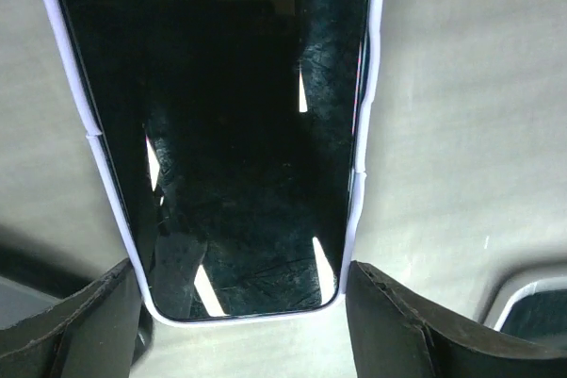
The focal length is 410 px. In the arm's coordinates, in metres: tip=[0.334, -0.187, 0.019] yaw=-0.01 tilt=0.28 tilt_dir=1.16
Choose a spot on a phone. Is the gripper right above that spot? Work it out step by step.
Phone: pixel (223, 101)
Spot straight below the gripper: (249, 267)
Gap right in the picture ≈ -0.007 m
Gap up in the picture ≈ 0.064 m
Picture right, in the arm's axes = (cos(yaw), sin(yaw)) = (cos(-0.01), sin(-0.01)) = (1.000, -0.010)
Picture up, in the arm's axes = (-sin(yaw), cos(yaw)) = (0.010, 1.000)
Move = gap right · picture right + gap up · picture up = -0.007 · (1.000, -0.010) + 0.064 · (0.010, 1.000) = (-0.006, 0.064) m
Goal = tip + move = (0.334, -0.187) + (-0.006, 0.064) = (0.328, -0.123) m
Length of the move = √((-0.006)² + 0.064²) = 0.064 m
Lined up (within 0.02 m)? 0.064 ≥ 0.02, so no
